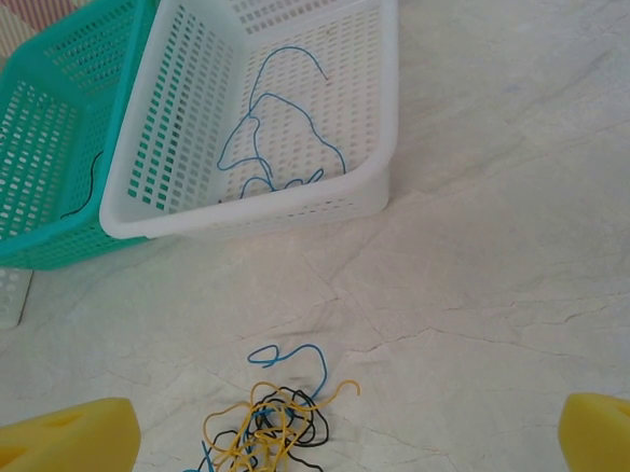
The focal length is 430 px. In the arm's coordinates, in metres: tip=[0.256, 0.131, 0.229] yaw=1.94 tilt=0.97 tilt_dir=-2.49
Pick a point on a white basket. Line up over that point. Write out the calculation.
White basket: at (248, 213)
Going straight down, the gripper lands at: (475, 446)
Gap right in the picture ~ -0.117 m
Gap up in the picture ~ 0.146 m
Picture right, in the arm's axes = (cos(yaw), sin(yaw)) = (cos(1.94), sin(1.94)) = (-0.361, 0.933)
Picture up, in the arm's axes = (-sin(yaw), cos(yaw)) = (-0.933, -0.361)
Move = gap right * picture right + gap up * picture up = -0.117 * (-0.361, 0.933) + 0.146 * (-0.933, -0.361) = (-0.094, -0.162) m
Target = tip + move = (0.256, 0.131) + (-0.094, -0.162) = (0.162, -0.031) m
Distance to move = sqrt((-0.094)**2 + (-0.162)**2) = 0.187 m
Lined up already (within 0.02 m)? 0.187 >= 0.02, so no
